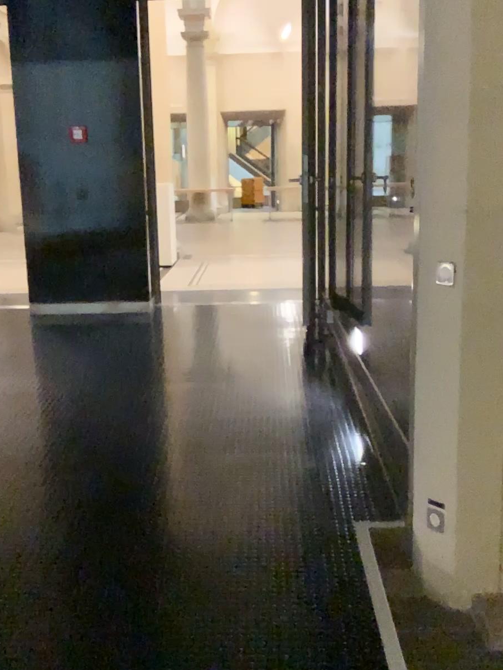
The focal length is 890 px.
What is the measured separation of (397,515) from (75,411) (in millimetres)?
2023

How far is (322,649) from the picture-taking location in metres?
2.68

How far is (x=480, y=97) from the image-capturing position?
9.46 feet

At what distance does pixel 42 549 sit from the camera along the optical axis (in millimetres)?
3322

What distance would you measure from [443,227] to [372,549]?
47.8 inches

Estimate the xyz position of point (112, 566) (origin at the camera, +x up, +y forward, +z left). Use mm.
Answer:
(-837, 3200, 501)

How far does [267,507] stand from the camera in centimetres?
366

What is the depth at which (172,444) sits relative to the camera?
14.3 feet

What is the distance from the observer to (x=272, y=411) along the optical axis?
15.6ft

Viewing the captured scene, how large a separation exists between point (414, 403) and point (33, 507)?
63.5 inches

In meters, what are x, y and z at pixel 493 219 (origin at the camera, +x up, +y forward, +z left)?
(0.37, 2.95, -0.78)

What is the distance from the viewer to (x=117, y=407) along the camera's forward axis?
490 cm

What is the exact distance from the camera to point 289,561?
10.6ft

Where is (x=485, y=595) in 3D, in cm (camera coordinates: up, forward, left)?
(-92, 317, -83)

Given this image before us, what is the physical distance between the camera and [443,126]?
9.84 ft
